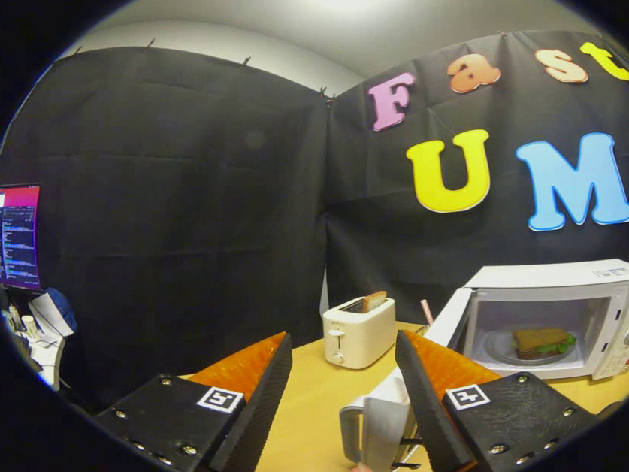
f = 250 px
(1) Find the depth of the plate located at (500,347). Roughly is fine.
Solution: 35 cm
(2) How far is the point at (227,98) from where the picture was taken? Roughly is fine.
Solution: 86 cm
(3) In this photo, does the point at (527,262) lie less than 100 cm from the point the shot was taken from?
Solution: Yes
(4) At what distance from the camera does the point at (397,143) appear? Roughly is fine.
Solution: 88 cm
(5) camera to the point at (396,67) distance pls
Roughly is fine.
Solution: 90 cm
